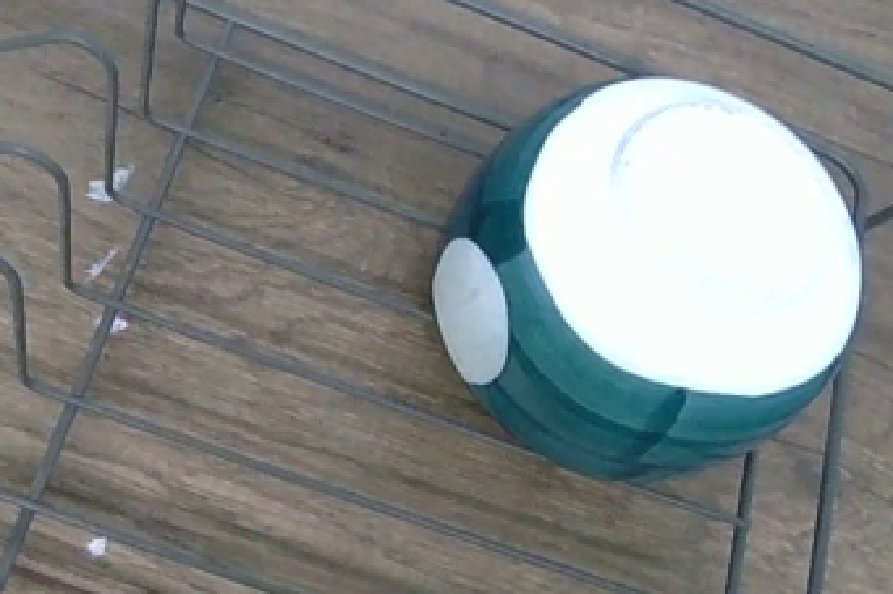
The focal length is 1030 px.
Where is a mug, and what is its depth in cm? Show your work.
Location: (648, 283)
Edges: (502, 425), (794, 133)
Apparent size = sqrt((794 - 502)^2 + (425 - 133)^2) = 413 px
Physical size ≈ 10.7 cm
Depth = focal length * physical size / apparent size = 1030 * 10.7 / 413 = 26.7 cm
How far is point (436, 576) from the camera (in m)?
0.296
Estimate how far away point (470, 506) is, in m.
0.305
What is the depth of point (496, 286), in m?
0.263
